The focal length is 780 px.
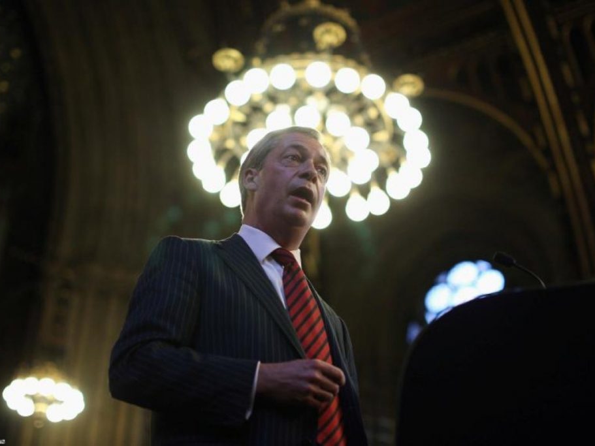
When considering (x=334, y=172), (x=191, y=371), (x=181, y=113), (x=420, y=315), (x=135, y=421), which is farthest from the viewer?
(x=420, y=315)

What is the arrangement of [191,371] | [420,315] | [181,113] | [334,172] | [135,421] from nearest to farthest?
[191,371], [334,172], [135,421], [181,113], [420,315]

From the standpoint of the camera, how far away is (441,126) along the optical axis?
10761 mm

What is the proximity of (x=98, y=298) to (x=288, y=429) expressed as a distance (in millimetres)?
6873

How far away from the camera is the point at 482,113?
10.6 meters

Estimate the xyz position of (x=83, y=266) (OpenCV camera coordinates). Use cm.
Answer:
(-227, 46, 823)

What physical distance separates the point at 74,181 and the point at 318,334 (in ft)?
24.4

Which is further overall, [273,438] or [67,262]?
[67,262]

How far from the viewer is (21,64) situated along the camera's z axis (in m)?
8.80

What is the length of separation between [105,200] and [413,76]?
3811mm

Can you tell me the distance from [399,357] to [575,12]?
5.21 meters

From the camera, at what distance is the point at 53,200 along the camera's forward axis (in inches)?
343

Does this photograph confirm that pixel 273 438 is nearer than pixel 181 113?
Yes

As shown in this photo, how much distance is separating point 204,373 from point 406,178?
5.15 m

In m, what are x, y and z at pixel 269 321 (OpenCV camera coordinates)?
(-0.06, 0.22, 1.73)

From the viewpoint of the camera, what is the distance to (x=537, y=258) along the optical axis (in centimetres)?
969

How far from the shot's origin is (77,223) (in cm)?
856

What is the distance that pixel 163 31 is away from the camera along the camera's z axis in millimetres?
9051

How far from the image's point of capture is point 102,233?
8465 mm

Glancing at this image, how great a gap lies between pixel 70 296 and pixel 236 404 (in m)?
6.92

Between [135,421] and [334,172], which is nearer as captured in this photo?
[334,172]

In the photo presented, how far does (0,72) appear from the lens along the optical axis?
27.6 feet

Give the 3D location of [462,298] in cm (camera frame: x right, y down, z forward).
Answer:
(216, 99, 1020)
